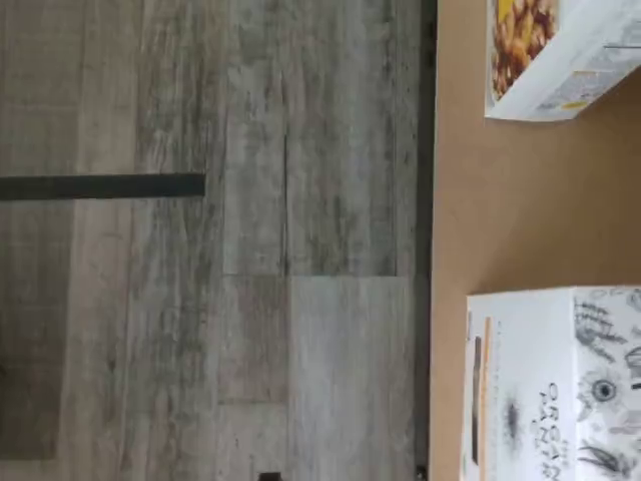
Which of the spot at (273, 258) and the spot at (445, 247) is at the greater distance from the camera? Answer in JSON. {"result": "spot at (273, 258)"}
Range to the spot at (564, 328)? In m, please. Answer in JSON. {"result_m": 0.218}
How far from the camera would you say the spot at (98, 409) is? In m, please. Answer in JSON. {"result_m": 0.458}
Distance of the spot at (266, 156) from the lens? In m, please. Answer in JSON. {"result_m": 0.477}
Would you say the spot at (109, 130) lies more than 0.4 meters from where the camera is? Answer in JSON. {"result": true}
